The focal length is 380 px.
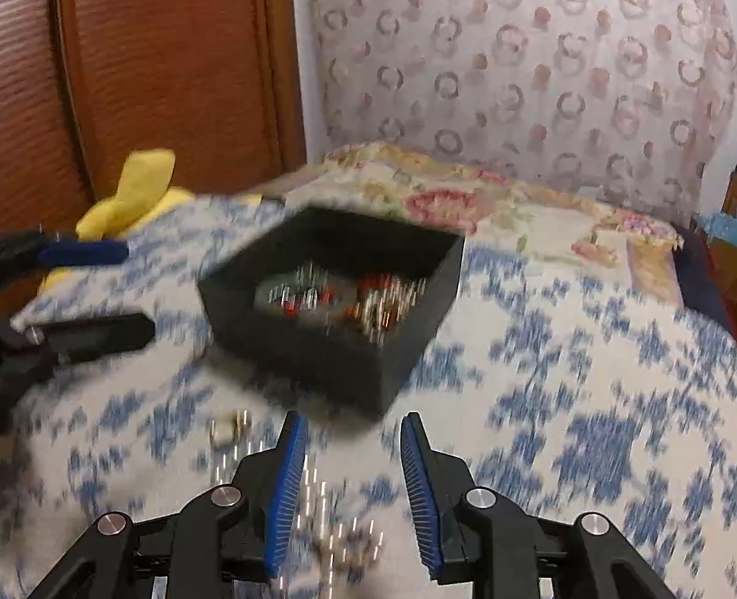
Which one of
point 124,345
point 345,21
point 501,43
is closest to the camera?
point 124,345

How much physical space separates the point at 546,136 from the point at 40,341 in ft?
6.908

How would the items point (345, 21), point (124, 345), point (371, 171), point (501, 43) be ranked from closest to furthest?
point (124, 345)
point (371, 171)
point (501, 43)
point (345, 21)

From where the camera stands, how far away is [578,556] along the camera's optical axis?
0.053m

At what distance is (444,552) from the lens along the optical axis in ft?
0.193

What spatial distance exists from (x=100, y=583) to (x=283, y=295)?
0.235 metres

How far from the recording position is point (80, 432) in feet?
0.621

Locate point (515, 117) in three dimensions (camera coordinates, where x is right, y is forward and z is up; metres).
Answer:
(0.765, 1.732, 0.951)

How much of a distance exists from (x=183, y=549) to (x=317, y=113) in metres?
2.468

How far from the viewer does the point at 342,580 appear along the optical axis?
133 millimetres

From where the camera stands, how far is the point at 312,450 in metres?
0.189

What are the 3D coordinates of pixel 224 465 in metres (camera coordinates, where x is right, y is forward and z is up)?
(-0.076, 0.179, -0.087)

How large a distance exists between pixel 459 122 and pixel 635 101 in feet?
3.194

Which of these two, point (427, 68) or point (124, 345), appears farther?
point (427, 68)

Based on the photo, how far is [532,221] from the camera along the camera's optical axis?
1.043 m

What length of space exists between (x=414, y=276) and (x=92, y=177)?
865 millimetres

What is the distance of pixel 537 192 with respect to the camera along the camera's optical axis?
120.4 centimetres

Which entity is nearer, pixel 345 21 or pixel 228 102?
pixel 228 102

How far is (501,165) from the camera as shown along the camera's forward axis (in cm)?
192.3

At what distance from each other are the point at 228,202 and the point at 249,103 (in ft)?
2.928

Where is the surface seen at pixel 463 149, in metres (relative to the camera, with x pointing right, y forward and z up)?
(0.525, 1.966, 0.832)

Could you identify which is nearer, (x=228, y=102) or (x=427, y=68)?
(x=228, y=102)

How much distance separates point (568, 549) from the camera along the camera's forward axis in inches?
2.24
